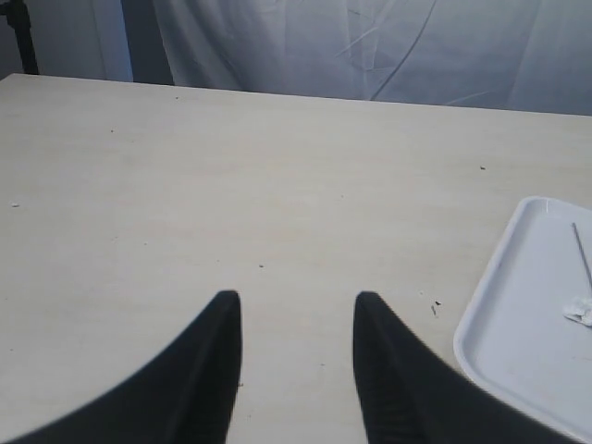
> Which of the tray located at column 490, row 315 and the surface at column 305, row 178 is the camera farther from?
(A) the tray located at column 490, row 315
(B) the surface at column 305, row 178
(B)
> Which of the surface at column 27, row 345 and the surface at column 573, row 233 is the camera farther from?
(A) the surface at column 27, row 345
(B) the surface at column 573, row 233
(B)
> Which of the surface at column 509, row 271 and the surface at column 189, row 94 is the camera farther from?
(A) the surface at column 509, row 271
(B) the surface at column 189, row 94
(B)
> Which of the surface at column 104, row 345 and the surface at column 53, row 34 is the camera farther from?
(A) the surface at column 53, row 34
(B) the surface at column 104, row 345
(A)
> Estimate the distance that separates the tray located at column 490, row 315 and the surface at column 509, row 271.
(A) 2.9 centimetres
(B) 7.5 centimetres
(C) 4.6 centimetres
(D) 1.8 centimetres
(C)
